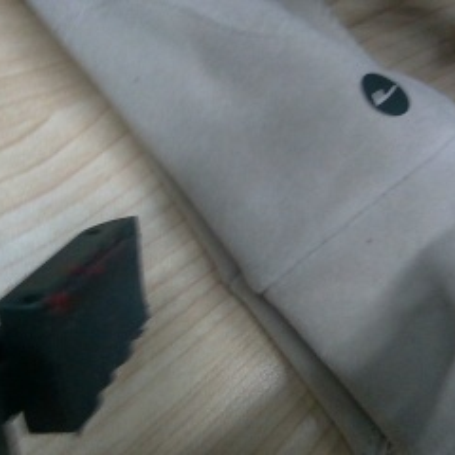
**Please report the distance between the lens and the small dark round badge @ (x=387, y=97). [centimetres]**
10.4

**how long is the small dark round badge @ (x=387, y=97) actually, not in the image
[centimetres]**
1.4

